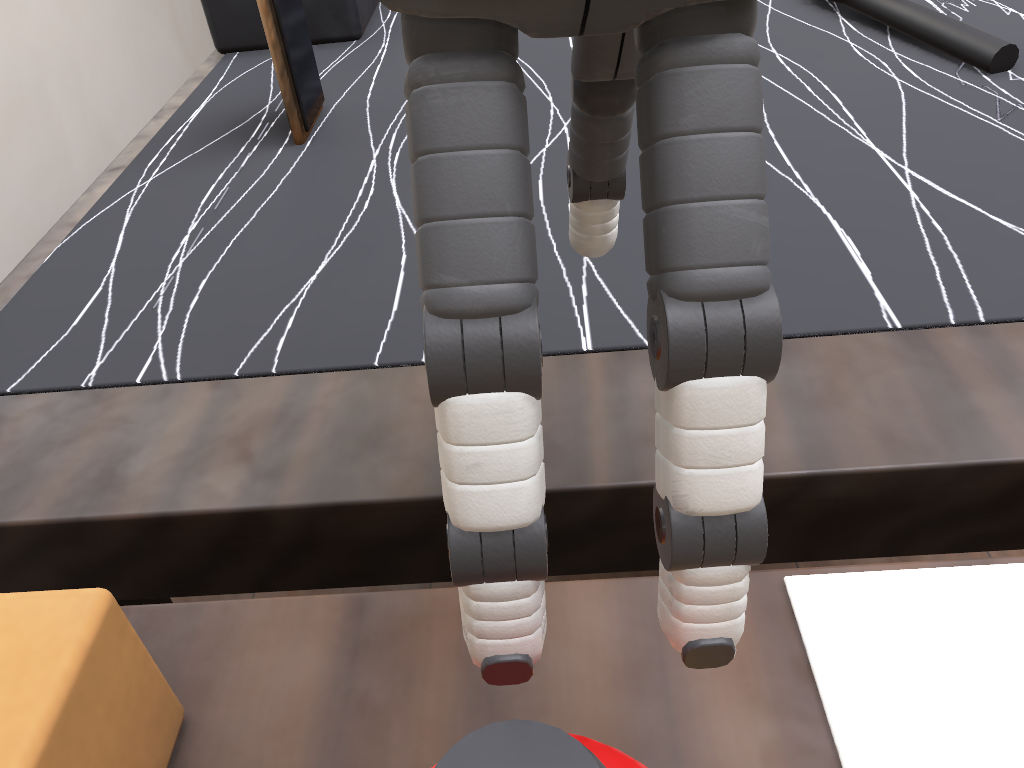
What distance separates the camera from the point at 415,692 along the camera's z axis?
24.3 centimetres

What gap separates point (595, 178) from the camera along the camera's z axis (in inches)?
9.63

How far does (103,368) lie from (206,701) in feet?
0.65

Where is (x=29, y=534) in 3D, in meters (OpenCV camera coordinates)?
(-0.184, 0.057, 0.317)

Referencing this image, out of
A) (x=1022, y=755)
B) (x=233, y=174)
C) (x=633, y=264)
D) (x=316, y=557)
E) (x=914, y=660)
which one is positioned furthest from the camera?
(x=233, y=174)

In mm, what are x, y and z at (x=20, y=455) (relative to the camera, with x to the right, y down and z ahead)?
(-204, 30, 345)

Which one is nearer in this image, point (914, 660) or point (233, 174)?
point (914, 660)

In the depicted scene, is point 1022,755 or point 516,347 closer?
point 516,347

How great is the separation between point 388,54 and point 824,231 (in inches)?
17.87

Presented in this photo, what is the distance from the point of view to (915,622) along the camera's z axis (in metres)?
0.24

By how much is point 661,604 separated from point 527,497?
0.04 metres

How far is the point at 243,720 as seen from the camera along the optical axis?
0.790 feet

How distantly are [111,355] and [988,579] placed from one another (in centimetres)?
36.8

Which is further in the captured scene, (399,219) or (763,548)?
(399,219)

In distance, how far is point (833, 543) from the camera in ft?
1.05

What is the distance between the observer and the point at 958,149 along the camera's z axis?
1.568 ft

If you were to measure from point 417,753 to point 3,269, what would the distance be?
4.677ft

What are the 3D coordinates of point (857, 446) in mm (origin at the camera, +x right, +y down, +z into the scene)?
(126, 23, 304)

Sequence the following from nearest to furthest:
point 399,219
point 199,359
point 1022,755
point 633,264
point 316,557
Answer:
point 1022,755 → point 316,557 → point 199,359 → point 633,264 → point 399,219

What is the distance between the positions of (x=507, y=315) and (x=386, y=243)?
13.36 inches

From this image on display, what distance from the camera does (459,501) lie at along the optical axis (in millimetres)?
135

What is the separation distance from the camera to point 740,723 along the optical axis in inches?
8.90

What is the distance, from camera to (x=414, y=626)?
26.1cm
